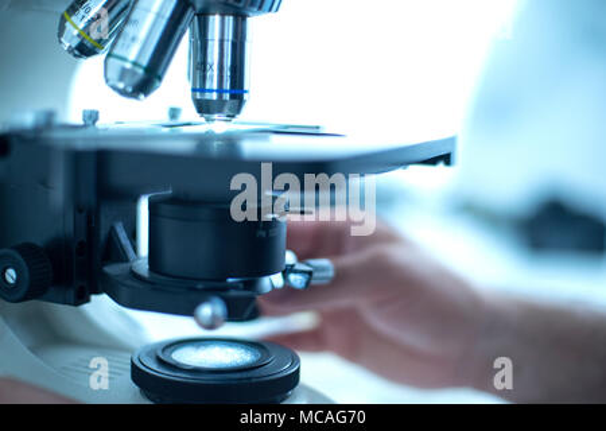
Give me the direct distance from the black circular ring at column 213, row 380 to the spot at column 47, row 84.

155 millimeters

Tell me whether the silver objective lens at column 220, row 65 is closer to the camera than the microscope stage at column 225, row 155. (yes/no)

No

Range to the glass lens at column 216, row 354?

398 millimeters

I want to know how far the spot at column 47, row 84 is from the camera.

440 millimeters

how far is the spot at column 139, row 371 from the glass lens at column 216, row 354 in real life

33 millimeters

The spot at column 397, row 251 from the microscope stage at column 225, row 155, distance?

275 millimeters

